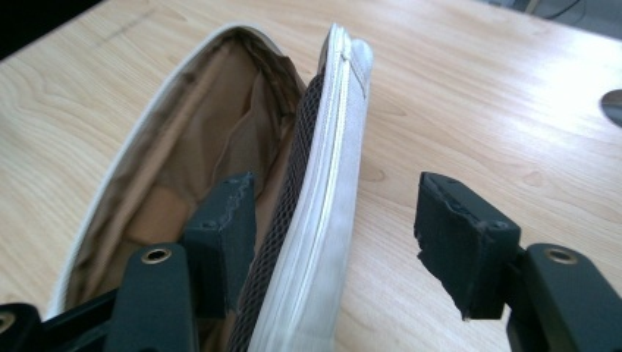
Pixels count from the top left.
Query: Is the spot at 449,261 at a shallower depth than the spot at 539,229? (yes/no)
Result: yes
Query: how much deeper in the frame is the spot at 138,94 than the spot at 33,176
Measure in inches. Number only.
Result: 1.6
Query: The spot at 581,236 is how far from the spot at 49,267? Measure in inches. Number only.
Result: 14.1
Query: I'm wondering how far the spot at 138,94 is from the spot at 33,176. Measure in inches. Number only.
Result: 4.4
Query: The spot at 539,229 and the spot at 449,261: distance? Measure in inches. Number only.
Result: 6.8
Query: Please tell me the depth of the spot at 459,176 as seen from the camera. Measure in inches. Number only.
Result: 9.2
